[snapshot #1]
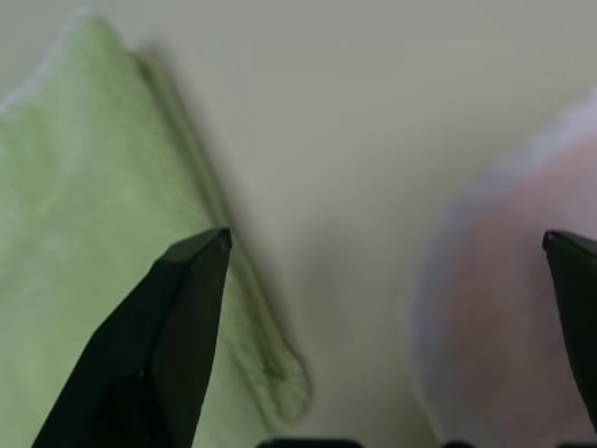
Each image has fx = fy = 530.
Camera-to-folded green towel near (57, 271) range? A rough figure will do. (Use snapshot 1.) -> 179 mm
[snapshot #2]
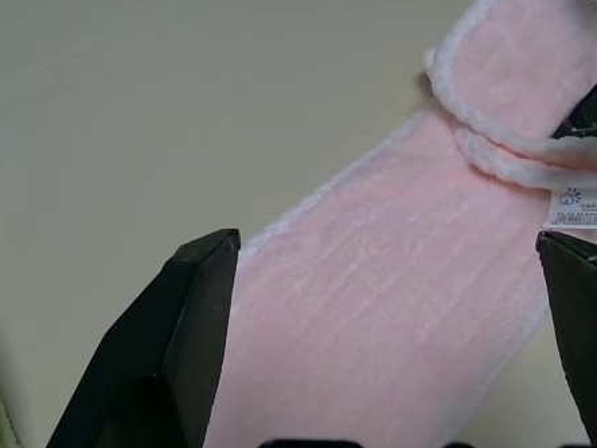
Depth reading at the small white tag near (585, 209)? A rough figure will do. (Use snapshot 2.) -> 224 mm
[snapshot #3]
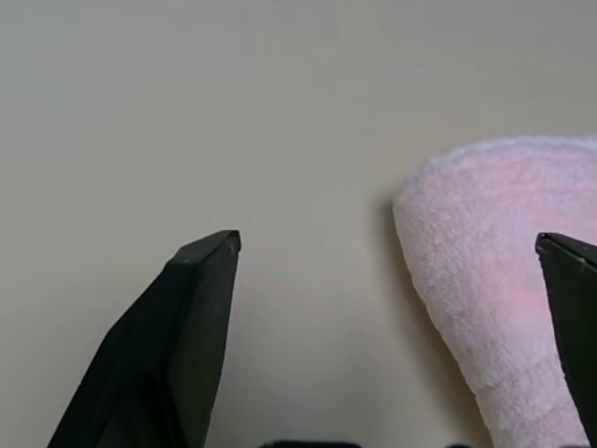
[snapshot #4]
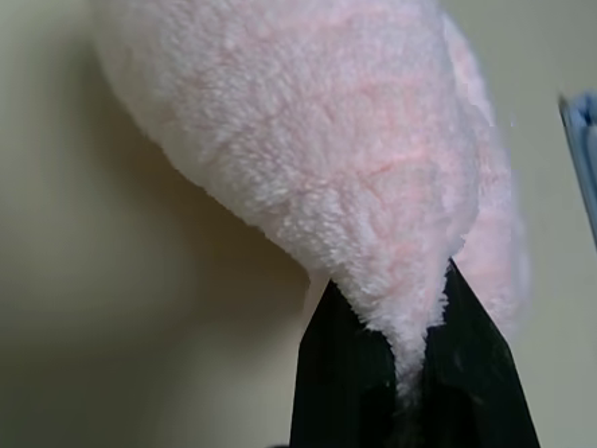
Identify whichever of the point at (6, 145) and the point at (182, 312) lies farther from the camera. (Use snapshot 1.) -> The point at (6, 145)
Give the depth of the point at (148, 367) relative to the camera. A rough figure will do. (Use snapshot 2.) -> 77 mm
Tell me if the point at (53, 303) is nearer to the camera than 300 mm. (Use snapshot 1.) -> Yes
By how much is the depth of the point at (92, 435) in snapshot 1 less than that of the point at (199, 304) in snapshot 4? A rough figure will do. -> 105 mm
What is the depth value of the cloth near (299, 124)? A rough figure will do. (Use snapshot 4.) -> 86 mm
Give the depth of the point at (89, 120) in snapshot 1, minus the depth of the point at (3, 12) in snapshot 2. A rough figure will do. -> -315 mm
